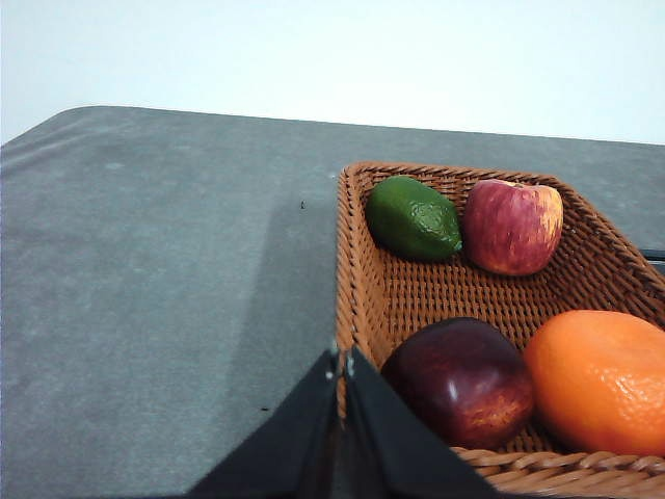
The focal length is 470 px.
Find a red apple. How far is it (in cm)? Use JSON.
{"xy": [513, 220], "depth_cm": 32.9}
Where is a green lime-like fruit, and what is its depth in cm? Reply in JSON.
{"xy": [411, 218], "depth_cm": 35.0}
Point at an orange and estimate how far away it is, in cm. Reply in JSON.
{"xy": [594, 361], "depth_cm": 21.2}
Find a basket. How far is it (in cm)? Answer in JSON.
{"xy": [389, 295], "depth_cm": 33.4}
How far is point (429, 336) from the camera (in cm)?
21.8
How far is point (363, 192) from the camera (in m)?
0.39
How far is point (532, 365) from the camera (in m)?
0.23
